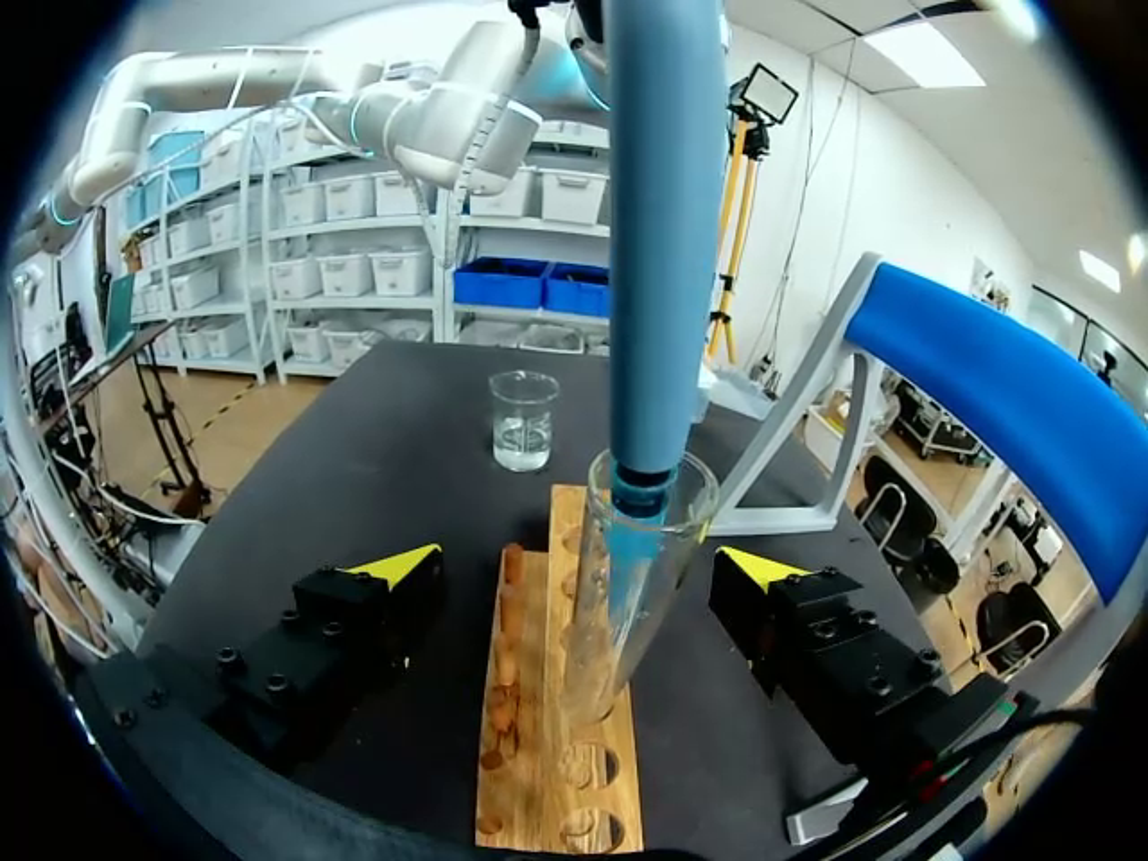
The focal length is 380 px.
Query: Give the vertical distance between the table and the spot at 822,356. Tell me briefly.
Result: It's 0.182 metres up.
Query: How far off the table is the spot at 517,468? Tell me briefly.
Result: Its height is 0.000 metres.
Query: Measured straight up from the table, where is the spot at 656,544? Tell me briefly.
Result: Its height is 0.194 metres.
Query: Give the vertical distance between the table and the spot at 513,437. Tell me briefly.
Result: It's 0.040 metres up.
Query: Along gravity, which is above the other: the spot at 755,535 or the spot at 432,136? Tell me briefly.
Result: The spot at 432,136 is higher.
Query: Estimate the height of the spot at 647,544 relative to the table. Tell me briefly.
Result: Its height is 0.194 metres.
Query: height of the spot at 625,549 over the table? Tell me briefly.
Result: Its height is 0.191 metres.
